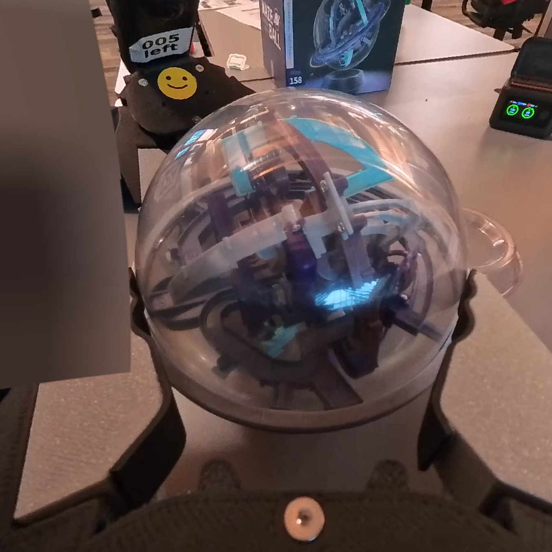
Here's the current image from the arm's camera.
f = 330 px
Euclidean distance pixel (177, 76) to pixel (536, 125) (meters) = 0.429
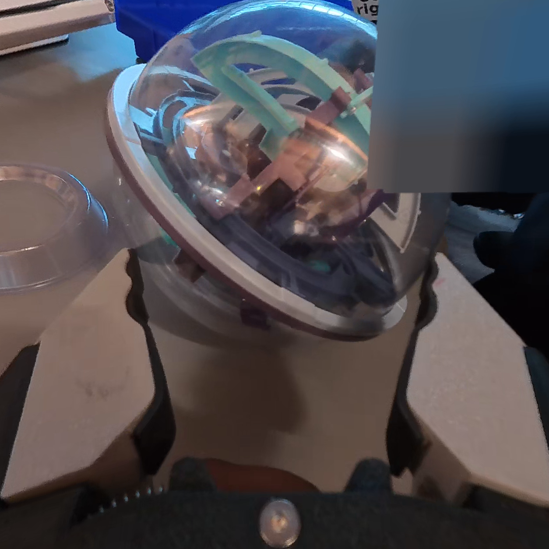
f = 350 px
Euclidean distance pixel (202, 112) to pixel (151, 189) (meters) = 0.034
